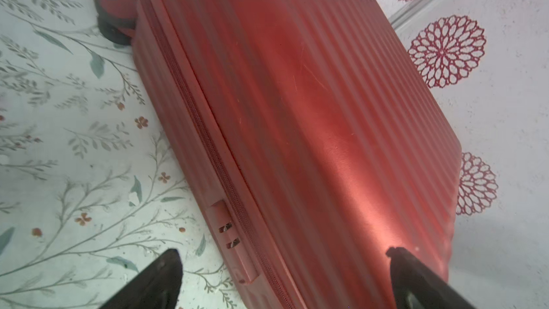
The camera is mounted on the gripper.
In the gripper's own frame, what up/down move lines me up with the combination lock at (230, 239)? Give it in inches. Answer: down: 4.2 in
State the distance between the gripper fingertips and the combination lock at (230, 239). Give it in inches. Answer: 6.2 in
